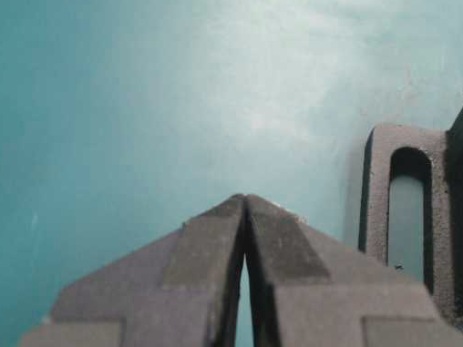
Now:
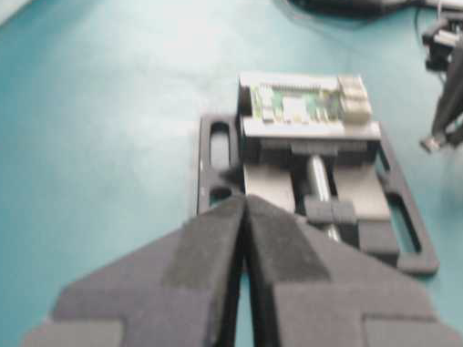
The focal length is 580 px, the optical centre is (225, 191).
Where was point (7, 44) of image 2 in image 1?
out of view
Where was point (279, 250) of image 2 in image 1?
on the gripper
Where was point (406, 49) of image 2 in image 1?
out of view
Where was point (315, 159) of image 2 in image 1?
out of view
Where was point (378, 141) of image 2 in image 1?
out of view
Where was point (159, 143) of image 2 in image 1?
[278, 191]
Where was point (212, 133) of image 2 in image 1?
[390, 174]
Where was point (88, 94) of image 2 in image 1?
[157, 45]
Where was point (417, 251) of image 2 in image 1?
out of view
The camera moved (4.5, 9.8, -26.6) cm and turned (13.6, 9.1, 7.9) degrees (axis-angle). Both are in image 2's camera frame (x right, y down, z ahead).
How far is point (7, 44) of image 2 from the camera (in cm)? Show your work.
Match in image 1: out of view, so can't triangulate
Depth ≈ 63.2 cm
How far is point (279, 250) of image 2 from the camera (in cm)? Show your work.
Match in image 1: it moves with the camera, so can't triangulate
Depth ≈ 10.2 cm
